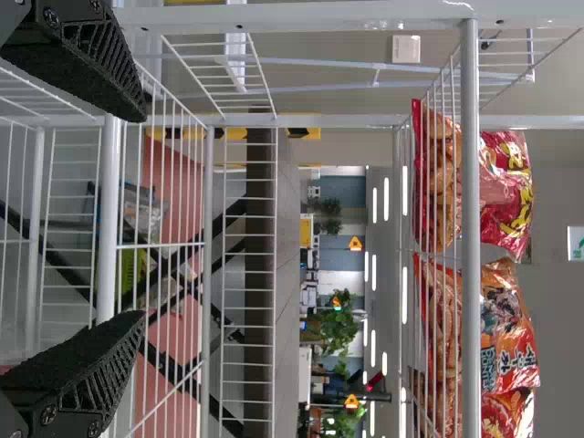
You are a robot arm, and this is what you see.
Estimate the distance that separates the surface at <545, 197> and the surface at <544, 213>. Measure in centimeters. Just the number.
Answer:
10.6
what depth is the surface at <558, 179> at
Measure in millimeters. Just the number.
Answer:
2262
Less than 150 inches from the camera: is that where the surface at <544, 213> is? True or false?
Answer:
True
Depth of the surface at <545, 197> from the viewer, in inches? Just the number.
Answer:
89.8
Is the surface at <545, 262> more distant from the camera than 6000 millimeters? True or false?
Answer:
False
